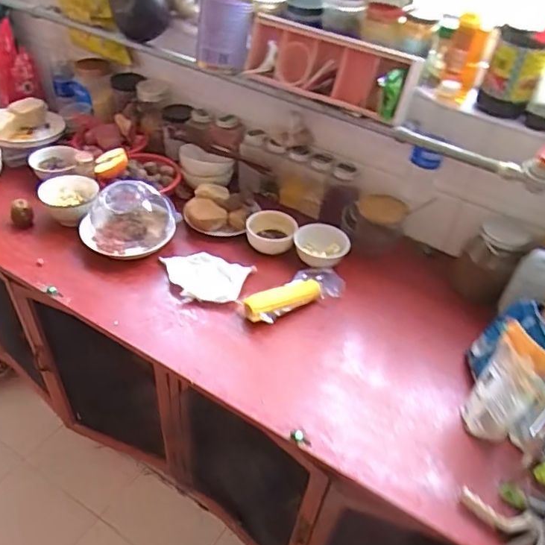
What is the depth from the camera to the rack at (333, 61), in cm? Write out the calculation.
Edges: (248, 46), (412, 92)
Actual size parallel to the image plane ~ 32.3 cm
Apparent size = sqrt((412 - 248)**2 + (92 - 46)**2) = 170 px
Focal length ~ 500 px
Depth = focal length * actual size / apparent size = 500 * 32.3 / 170 = 95.0 cm
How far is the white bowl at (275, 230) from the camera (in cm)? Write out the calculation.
Edges: (245, 227), (298, 227)
Actual size parallel to the image plane ~ 11.3 cm
Apparent size = 298 - 245 = 53 px
Depth = focal length * actual size / apparent size = 500 * 11.3 / 53 = 106.6 cm
